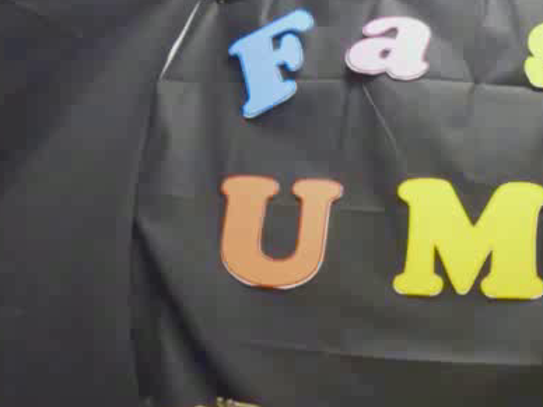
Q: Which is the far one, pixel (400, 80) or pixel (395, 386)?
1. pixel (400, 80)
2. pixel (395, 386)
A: 1
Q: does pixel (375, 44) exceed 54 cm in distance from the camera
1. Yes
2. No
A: 1
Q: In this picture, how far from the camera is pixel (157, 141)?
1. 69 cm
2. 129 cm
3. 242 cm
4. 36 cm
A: 2
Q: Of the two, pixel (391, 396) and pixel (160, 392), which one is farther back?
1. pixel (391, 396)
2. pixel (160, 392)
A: 2
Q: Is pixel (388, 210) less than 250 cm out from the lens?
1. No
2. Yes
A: 2
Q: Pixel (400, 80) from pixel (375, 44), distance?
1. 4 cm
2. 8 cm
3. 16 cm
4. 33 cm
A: 3
